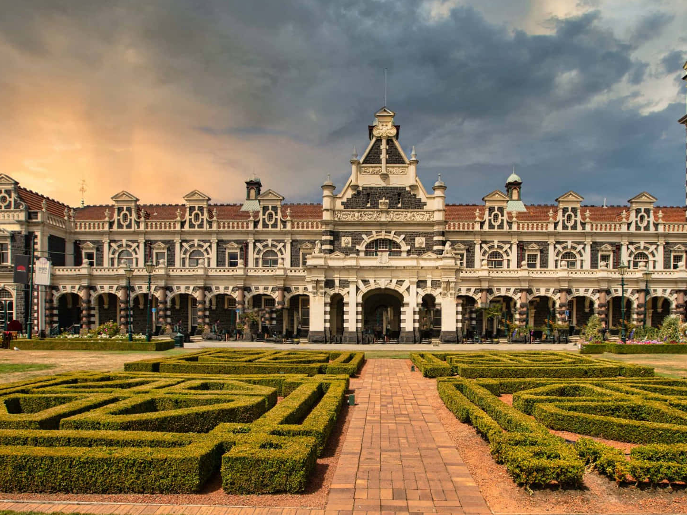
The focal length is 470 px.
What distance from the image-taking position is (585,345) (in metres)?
28.5

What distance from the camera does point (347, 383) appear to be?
48.1 ft

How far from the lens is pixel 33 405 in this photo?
39.2 feet

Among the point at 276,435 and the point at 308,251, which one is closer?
the point at 276,435

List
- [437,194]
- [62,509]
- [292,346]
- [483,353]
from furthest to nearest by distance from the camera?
[437,194] > [292,346] > [483,353] > [62,509]

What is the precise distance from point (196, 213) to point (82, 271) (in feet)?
38.0

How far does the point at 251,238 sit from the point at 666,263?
41.6m

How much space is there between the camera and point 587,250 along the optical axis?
46.0 metres

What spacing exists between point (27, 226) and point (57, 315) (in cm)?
877

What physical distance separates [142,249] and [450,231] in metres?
31.3

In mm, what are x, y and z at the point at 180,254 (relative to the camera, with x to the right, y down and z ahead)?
(-16384, -244, 49362)

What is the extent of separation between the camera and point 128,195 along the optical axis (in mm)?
50128

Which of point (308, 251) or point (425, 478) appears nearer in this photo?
point (425, 478)

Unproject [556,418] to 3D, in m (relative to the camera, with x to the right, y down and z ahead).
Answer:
(4.85, 3.67, 10.47)

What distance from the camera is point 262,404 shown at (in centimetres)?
1129

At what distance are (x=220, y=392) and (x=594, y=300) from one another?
41149mm

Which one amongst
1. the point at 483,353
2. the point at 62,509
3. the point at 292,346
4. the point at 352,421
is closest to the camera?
the point at 62,509

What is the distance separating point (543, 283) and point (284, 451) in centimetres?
4064

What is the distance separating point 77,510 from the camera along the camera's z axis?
7164mm

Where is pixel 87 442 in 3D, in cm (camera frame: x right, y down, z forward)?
(-450, 327, 870)

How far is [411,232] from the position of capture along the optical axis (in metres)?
42.7

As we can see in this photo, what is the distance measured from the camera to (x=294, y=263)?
4801 centimetres

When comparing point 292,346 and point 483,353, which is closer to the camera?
point 483,353
